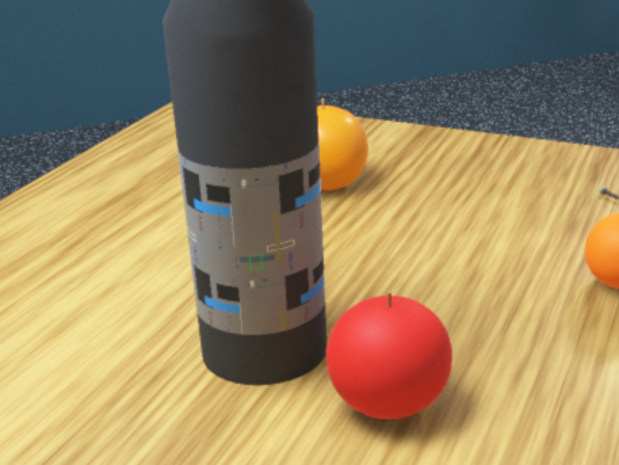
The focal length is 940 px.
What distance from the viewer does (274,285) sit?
59.2 centimetres

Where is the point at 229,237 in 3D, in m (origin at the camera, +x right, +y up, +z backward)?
(-0.048, -0.003, -0.577)

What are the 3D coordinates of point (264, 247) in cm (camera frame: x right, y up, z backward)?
(-2.7, -0.9, -57.9)

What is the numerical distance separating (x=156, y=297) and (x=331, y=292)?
5.32 inches

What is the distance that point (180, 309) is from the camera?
71.7 cm

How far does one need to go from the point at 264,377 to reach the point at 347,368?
86mm

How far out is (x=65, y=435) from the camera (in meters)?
0.587

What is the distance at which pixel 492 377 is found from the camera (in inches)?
24.37

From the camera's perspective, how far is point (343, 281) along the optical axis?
2.445ft

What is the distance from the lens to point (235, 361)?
2.032 feet

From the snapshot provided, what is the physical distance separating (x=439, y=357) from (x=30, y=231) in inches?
17.50

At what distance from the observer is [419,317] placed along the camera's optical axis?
56.1 centimetres

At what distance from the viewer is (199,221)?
0.585 m

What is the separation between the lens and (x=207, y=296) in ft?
1.995

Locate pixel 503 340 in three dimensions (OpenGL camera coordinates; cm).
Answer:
(13.8, -7.7, -65.8)

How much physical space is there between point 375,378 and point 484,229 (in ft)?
1.007
